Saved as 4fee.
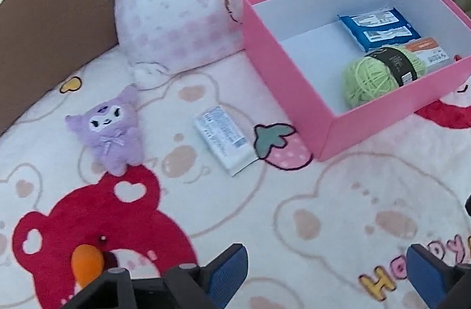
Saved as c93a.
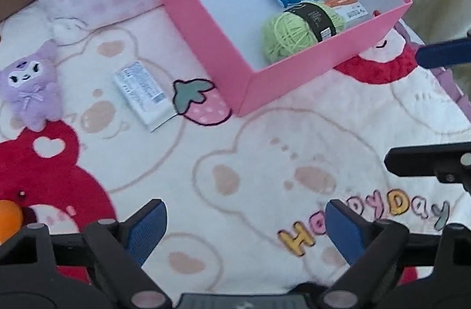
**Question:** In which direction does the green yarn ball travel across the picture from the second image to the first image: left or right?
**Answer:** Right.

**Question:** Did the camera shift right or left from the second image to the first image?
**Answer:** Left.

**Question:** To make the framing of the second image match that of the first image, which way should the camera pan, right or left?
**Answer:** Left.

